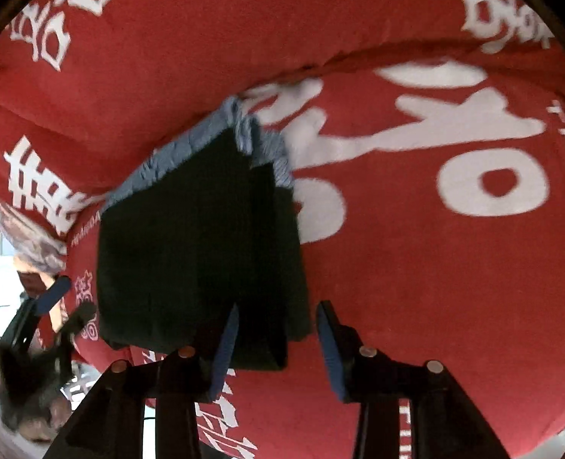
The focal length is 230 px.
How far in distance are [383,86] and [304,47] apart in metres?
0.085

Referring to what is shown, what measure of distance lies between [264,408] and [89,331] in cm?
54.4

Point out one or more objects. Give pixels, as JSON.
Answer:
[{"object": "grey-blue band", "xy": [190, 141]}, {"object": "pants", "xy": [182, 247]}]

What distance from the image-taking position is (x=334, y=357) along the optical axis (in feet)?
0.266

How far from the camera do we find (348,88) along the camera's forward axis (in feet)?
0.657

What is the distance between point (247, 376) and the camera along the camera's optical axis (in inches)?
8.00

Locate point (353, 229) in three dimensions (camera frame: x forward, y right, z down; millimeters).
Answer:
(183, 57, 0)

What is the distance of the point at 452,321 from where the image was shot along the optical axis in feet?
0.441

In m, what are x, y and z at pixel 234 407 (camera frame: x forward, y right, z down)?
(0.205, -0.054, 0.201)

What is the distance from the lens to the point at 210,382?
6.4cm

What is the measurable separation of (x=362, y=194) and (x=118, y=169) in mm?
408

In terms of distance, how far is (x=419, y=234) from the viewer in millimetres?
159

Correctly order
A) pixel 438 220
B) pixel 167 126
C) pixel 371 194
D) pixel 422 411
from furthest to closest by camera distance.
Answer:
1. pixel 167 126
2. pixel 371 194
3. pixel 438 220
4. pixel 422 411

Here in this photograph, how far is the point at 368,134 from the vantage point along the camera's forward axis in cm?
18.9

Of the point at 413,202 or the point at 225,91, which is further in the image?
the point at 225,91

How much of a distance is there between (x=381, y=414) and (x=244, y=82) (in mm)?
273

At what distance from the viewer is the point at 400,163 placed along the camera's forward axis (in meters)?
0.174

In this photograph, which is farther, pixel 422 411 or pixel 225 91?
pixel 225 91
